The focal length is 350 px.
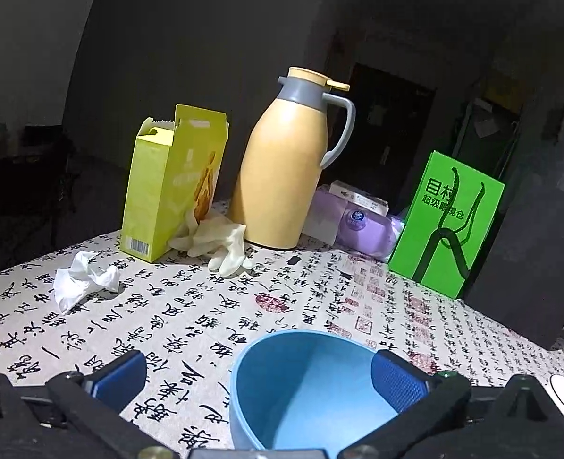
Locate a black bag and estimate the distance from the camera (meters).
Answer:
(540, 259), 0.619 meters

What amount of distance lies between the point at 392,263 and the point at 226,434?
0.593 meters

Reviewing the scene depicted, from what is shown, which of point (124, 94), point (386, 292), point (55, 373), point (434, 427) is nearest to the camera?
point (434, 427)

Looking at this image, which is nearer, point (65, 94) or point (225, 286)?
point (225, 286)

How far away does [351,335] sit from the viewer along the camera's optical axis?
425 millimetres

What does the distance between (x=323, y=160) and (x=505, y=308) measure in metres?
0.519

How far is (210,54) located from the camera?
9.288 feet

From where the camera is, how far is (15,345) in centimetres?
22.1

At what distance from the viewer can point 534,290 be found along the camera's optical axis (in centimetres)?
62.7

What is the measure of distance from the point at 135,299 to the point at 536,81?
3474mm

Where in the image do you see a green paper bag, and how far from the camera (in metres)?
[446, 226], 0.695 metres

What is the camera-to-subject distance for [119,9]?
2.355m

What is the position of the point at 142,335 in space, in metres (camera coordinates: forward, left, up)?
(0.302, 0.130, -0.097)

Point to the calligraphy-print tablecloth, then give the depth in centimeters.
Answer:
(186, 311), 36.4 centimeters

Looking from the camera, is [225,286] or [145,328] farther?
[225,286]

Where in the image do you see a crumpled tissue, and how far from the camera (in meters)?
[82,278], 0.321 meters

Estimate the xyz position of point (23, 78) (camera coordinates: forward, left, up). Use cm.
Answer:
(177.5, 172.9, 109.8)

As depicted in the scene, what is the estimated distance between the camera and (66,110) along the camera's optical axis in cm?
238.4

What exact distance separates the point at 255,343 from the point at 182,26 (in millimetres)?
3336

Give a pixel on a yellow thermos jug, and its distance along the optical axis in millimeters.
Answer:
[285,174], 587 millimeters

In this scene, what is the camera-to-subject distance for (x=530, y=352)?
22.46 inches

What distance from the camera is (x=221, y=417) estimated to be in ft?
0.798

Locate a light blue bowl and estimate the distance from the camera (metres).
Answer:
[309, 391], 0.271 metres
